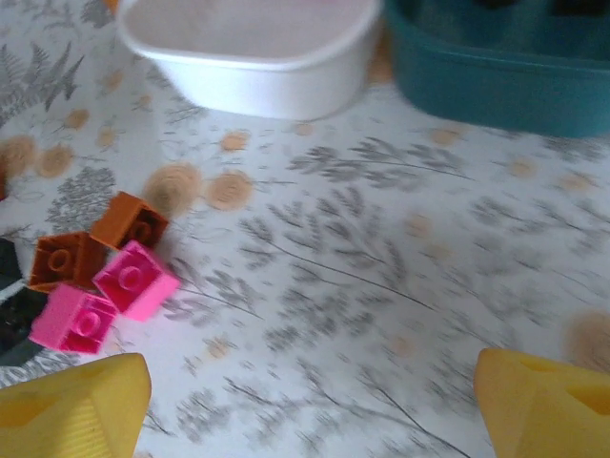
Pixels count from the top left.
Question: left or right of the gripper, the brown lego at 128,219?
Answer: left

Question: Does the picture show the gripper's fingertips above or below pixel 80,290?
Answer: below

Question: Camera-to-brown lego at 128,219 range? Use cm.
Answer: 20.8

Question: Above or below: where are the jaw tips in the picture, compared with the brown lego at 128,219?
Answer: below

